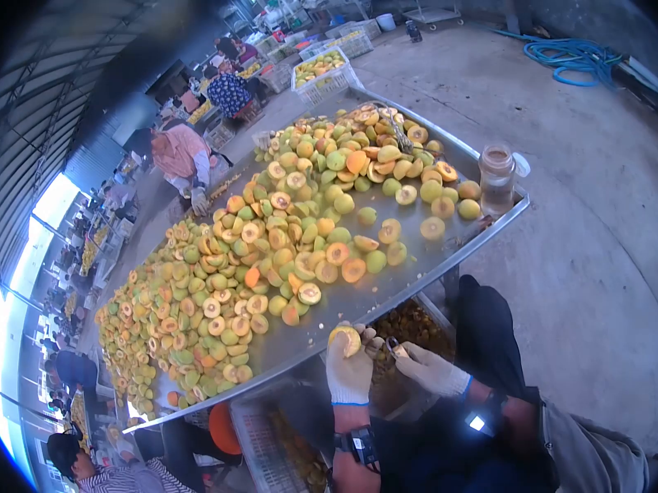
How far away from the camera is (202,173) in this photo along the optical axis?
1.37 metres

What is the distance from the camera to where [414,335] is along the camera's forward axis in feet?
2.65

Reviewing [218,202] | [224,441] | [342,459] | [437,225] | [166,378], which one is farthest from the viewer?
[218,202]

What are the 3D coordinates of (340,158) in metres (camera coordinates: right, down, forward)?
(0.035, -0.284, 0.783)

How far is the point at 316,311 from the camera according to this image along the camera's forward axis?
2.292 ft

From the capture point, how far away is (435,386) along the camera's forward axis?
34.8 centimetres

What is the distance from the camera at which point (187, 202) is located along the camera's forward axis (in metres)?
1.57

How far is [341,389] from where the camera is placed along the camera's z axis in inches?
15.51

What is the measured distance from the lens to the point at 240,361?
679 millimetres

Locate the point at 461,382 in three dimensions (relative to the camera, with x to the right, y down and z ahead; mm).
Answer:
(221, 230, 338)

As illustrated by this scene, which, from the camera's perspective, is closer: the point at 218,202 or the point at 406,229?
the point at 406,229

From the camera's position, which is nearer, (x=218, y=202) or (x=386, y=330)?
(x=386, y=330)

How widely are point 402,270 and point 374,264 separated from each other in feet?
0.24

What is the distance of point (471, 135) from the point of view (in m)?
1.23

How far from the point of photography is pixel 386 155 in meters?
0.74

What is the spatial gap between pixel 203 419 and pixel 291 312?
898 millimetres

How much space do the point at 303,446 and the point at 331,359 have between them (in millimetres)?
811

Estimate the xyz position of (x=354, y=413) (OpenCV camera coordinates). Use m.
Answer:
(0.041, 0.294, 0.376)

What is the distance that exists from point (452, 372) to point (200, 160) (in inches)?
63.59

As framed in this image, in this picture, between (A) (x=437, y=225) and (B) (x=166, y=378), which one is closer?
(A) (x=437, y=225)

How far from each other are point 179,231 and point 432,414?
4.548ft

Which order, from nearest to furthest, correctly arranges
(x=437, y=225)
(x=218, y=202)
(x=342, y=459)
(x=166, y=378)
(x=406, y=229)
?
(x=342, y=459) → (x=437, y=225) → (x=406, y=229) → (x=166, y=378) → (x=218, y=202)

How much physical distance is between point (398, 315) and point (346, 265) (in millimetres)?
394
